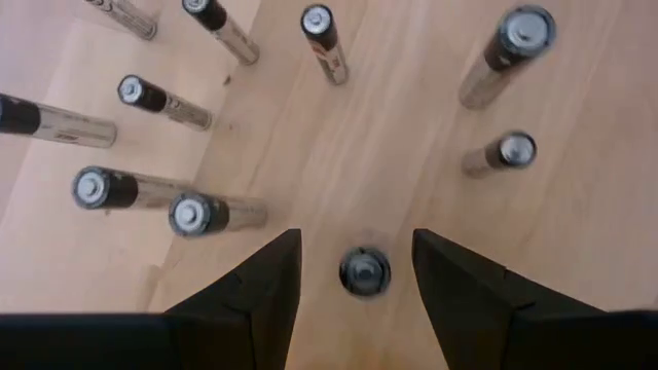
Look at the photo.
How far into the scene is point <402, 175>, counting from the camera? about 14.3 centimeters
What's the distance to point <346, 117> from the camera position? about 14.8 centimeters
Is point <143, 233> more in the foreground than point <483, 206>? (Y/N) N
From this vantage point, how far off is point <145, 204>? about 11.7 centimeters
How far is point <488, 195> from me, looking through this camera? about 13.8 centimeters
